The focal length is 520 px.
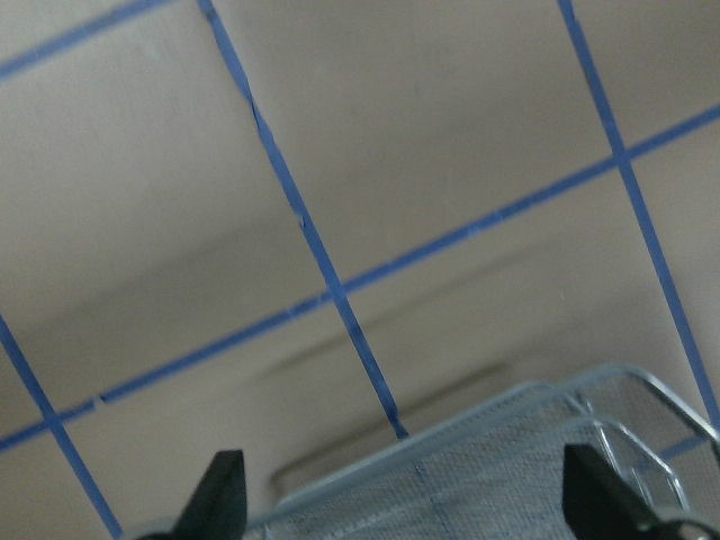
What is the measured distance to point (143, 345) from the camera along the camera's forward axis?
406 millimetres

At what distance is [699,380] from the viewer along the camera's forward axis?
432 millimetres

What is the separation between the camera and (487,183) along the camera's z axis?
1.327 feet

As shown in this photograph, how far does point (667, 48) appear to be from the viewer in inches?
15.69

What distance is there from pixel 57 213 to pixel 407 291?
0.890ft

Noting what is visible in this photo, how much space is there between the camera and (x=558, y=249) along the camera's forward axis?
0.413 meters

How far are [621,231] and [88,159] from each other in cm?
41.3

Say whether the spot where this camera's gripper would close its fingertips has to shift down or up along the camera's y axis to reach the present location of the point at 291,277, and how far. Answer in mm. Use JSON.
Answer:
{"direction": "up", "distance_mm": 52}

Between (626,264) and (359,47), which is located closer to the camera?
(359,47)

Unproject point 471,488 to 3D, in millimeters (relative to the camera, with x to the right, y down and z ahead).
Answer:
(90, 179, 428)

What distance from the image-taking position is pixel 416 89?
1.291 feet

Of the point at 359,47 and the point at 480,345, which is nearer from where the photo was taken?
the point at 359,47

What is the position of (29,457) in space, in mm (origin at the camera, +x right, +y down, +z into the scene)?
(-263, 148, 412)

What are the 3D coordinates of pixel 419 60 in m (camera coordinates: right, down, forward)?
(0.042, -0.157, 0.391)

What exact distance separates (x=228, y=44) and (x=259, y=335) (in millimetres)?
219

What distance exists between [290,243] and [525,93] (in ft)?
0.697

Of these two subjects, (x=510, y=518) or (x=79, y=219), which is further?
(x=510, y=518)

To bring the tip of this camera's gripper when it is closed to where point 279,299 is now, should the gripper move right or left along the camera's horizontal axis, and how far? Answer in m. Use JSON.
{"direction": "left", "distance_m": 0.076}

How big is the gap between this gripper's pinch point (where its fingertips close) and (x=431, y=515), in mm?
307

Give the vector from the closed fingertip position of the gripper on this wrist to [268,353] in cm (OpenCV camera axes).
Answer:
(-8.6, 0.8, 25.1)

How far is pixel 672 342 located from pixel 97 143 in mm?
476

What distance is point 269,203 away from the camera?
0.398 meters

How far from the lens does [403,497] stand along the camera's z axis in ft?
1.407

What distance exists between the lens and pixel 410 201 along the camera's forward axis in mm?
403

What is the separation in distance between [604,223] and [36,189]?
17.12 inches
